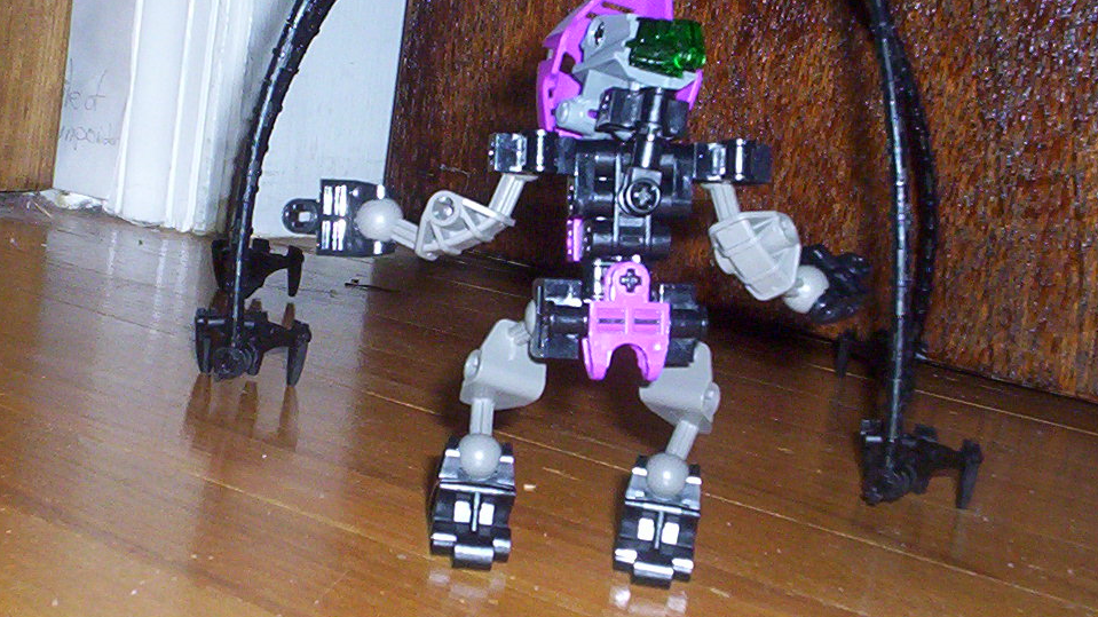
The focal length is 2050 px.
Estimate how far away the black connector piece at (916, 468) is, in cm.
58.3
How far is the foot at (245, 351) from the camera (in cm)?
62.0
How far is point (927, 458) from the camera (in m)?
0.57
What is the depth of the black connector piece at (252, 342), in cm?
62.0
